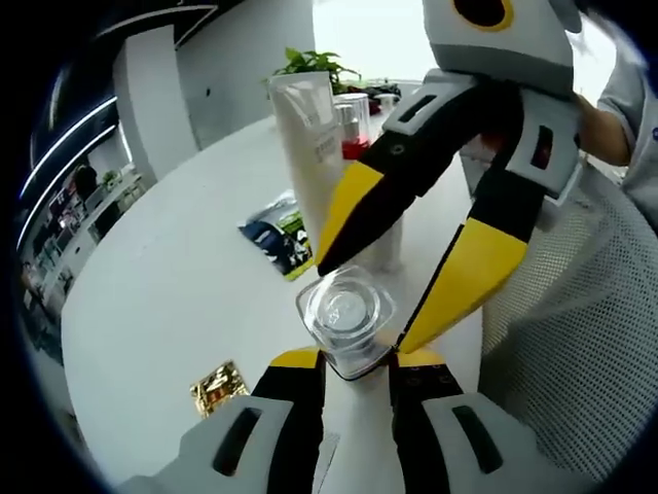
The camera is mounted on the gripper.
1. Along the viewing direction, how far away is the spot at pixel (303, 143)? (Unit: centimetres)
about 9.7 centimetres
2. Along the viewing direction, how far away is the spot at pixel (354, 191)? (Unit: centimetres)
about 8.2 centimetres
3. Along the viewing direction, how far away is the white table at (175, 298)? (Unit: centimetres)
about 21.9 centimetres
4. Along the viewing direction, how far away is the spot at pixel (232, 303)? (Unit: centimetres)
about 21.3 centimetres
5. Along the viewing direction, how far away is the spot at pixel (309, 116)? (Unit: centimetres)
about 9.3 centimetres
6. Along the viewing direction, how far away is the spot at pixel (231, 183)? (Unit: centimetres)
about 43.5 centimetres
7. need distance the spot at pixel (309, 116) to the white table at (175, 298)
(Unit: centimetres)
about 28.2 centimetres
